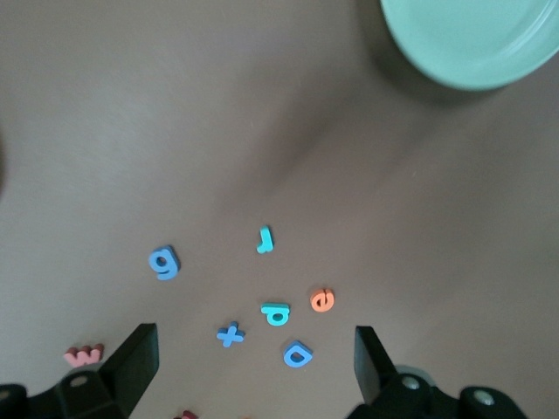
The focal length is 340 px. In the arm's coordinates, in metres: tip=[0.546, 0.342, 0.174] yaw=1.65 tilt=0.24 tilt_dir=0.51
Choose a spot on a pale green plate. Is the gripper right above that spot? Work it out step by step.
Pale green plate: at (468, 44)
Going straight down, the gripper lands at: (249, 211)
Gap right in the picture ≈ 0.199 m
Gap up in the picture ≈ 0.151 m
Picture right, in the arm's axes = (cos(yaw), sin(yaw)) = (cos(1.65), sin(1.65)) = (-0.079, 0.997)
Picture up, in the arm's axes = (-sin(yaw), cos(yaw)) = (-0.997, -0.079)
Move = gap right × picture right + gap up × picture up = 0.199 × (-0.079, 0.997) + 0.151 × (-0.997, -0.079) = (-0.166, 0.186) m
Goal = tip + move = (0.546, 0.342) + (-0.166, 0.186) = (0.380, 0.528) m
Distance to move = √((-0.166)² + 0.186²) = 0.249 m
Lined up (within 0.02 m)? 0.249 ≥ 0.02, so no
